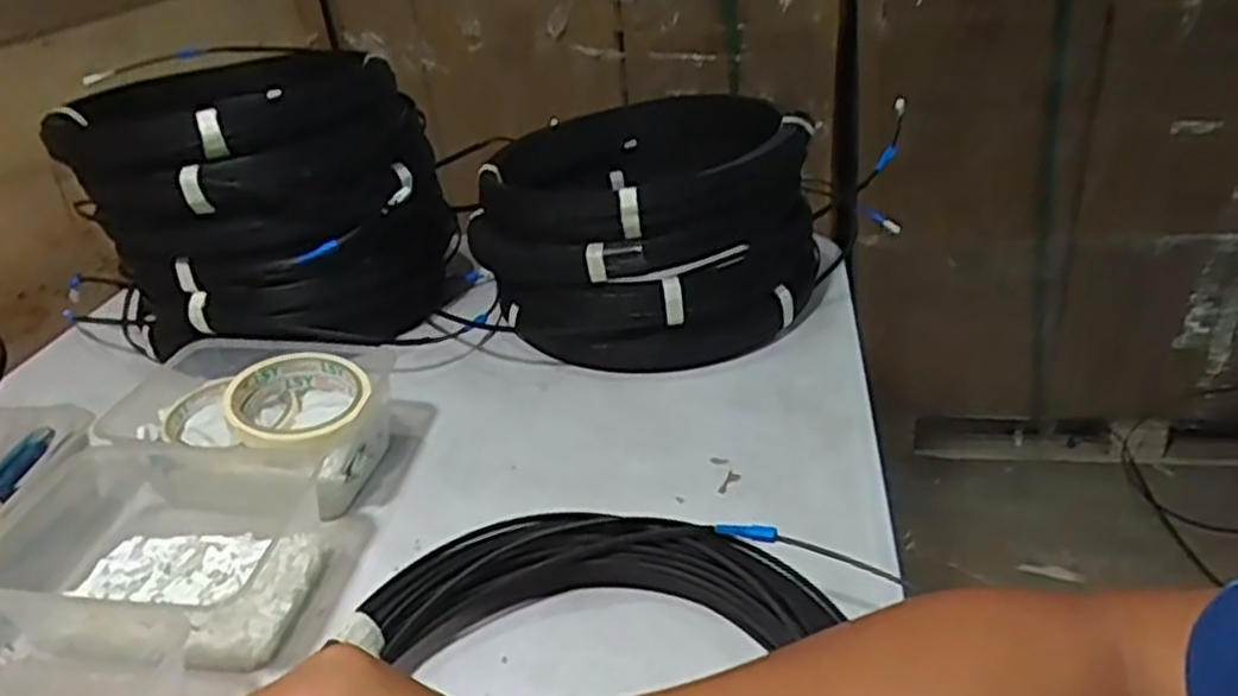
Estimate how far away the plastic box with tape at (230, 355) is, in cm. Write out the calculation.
Opposite edges: (173, 361), (396, 361)
True span ≈ 15.6 cm
Span in the image = 396 - 173 = 223 px
Focal length ≈ 860 px
Distance = focal length · true span / span in the image = 860 · 15.6 / 223 = 60.2 cm
